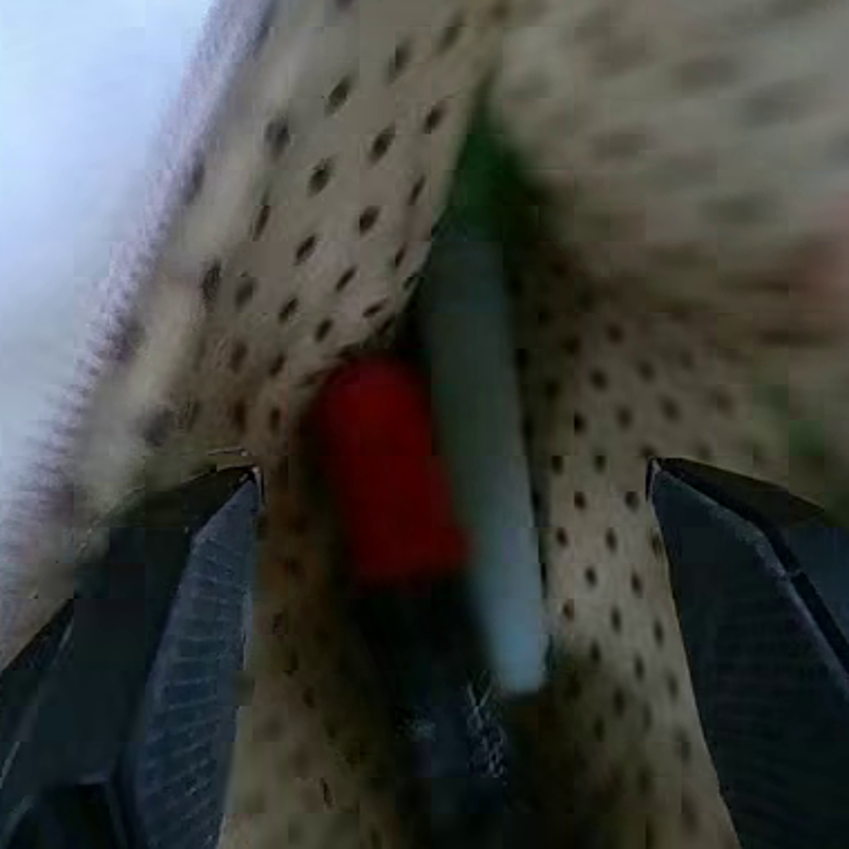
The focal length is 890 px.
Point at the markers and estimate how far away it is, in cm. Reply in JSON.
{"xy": [432, 468], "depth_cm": 15.4}
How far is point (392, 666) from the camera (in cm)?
15.3
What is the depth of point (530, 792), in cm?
15.6
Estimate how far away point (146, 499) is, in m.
0.082
